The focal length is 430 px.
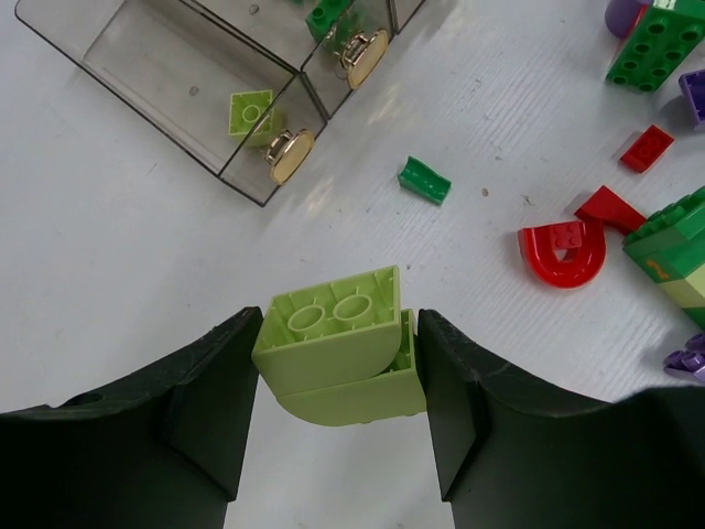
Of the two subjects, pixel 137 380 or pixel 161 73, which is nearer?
pixel 137 380

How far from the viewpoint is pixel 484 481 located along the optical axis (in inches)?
2.90

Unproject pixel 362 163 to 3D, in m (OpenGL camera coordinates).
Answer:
(0.005, 0.075, -0.304)

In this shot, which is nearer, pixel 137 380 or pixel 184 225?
pixel 137 380

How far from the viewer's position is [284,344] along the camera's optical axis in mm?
140

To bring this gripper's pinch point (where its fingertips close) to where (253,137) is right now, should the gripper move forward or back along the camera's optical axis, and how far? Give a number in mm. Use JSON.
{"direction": "forward", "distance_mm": 105}

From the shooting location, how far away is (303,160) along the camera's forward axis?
307 millimetres

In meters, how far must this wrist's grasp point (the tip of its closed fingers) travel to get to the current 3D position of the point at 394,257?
0.147

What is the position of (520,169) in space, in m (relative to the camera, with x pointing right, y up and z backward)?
(0.108, 0.067, -0.282)

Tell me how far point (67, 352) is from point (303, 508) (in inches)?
8.54

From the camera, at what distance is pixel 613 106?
275 mm

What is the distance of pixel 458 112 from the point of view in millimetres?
295

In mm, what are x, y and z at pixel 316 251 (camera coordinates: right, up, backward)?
(-27, 13, -302)

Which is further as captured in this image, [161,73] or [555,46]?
[161,73]

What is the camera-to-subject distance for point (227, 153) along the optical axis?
32.6 centimetres

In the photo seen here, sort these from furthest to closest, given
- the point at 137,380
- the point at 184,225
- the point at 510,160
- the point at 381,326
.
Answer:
the point at 184,225 → the point at 510,160 → the point at 381,326 → the point at 137,380

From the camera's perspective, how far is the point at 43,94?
1.211 ft

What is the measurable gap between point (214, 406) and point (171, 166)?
11.20 inches

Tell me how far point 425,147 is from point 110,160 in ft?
0.827

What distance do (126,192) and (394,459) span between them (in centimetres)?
28.4

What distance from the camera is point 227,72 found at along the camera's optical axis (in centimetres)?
33.5

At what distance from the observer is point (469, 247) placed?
28.2cm

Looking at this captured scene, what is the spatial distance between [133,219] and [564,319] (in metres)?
0.318

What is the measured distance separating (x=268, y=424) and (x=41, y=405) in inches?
7.33

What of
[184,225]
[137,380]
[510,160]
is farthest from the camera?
[184,225]

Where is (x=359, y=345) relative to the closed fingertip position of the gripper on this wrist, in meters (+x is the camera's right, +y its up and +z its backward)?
(0.007, -0.005, 0.027)

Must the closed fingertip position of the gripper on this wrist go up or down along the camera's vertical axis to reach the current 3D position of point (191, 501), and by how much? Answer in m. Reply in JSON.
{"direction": "down", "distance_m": 0.030}
